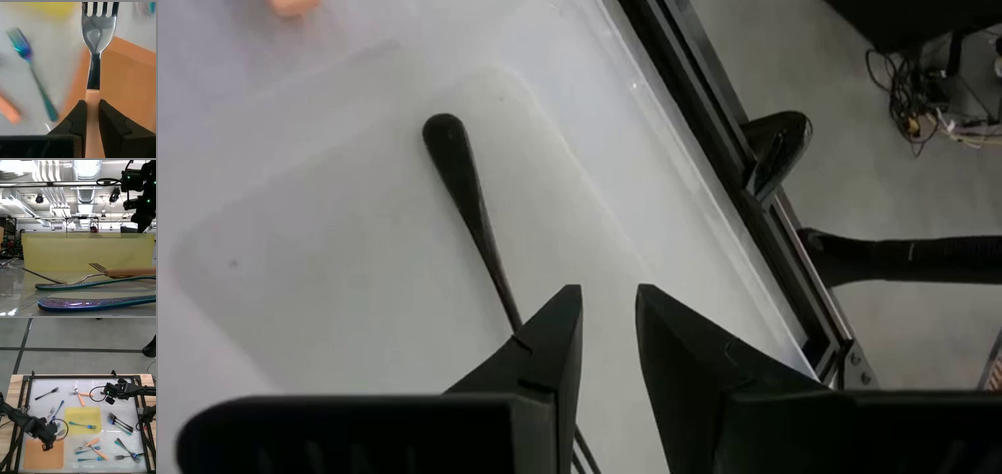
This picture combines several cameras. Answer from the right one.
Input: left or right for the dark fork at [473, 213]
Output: Left.
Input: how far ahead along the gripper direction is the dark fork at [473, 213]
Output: 9.8 centimeters.
